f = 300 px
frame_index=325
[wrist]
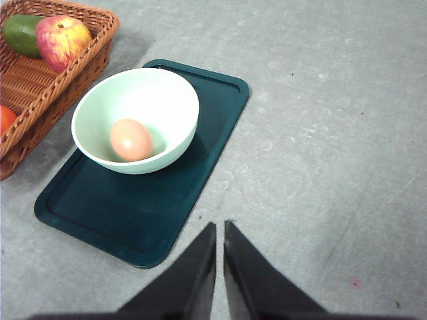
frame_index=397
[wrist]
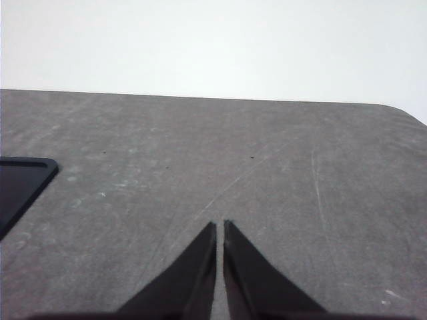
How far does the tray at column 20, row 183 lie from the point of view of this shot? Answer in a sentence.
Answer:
I'd say 37.3 centimeters.
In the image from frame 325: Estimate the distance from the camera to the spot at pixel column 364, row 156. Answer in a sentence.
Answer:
It's 34.5 centimeters away.
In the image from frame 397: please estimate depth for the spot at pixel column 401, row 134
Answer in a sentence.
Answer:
It's about 58.4 centimeters away.
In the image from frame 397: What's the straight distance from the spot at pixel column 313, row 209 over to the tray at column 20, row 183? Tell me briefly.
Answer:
Around 36.0 centimeters.
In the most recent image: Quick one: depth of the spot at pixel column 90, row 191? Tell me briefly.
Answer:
37.4 centimeters from the camera.
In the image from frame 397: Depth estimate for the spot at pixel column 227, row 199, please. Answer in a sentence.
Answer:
It's about 37.1 centimeters away.
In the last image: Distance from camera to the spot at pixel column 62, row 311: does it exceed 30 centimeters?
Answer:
No
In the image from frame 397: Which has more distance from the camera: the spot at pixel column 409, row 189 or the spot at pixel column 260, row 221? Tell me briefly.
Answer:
The spot at pixel column 409, row 189, by depth.
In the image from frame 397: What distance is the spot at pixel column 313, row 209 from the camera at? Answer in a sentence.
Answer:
It's 36.4 centimeters away.
